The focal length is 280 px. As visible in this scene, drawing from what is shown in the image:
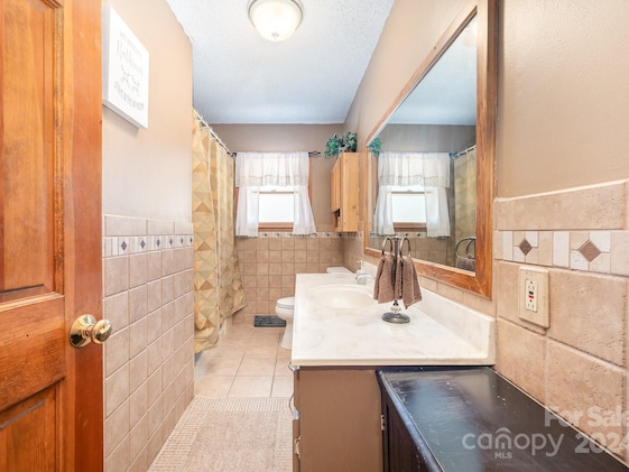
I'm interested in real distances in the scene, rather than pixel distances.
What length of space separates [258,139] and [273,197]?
0.72m

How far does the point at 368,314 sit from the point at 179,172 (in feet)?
4.50

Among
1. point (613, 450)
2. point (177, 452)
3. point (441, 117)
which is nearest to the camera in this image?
point (613, 450)

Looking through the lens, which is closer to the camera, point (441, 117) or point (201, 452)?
point (441, 117)

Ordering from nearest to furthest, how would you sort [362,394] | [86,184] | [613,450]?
[613,450], [86,184], [362,394]

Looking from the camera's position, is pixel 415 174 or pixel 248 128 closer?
pixel 415 174

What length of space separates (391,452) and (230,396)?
5.01ft

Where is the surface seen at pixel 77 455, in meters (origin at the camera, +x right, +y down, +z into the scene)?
(-0.54, 0.50, 0.62)

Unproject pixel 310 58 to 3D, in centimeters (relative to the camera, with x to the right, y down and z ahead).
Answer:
(-4, -136, 218)

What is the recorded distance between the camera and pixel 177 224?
1.62 m

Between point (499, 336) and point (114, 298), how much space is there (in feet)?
4.28

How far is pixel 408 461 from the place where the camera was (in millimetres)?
595

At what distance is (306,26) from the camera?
184 centimetres

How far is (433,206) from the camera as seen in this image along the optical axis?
4.19 ft

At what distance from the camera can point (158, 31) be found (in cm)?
148

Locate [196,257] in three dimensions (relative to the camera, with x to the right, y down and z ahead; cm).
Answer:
(-93, 17, 217)

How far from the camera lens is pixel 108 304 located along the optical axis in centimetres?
103

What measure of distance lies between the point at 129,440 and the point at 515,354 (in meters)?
1.47

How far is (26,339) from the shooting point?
51 cm

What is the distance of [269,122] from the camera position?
3378 millimetres

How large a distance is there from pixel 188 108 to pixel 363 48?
1.32 m

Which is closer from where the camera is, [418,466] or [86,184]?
[418,466]

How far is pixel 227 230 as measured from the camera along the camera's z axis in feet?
9.37
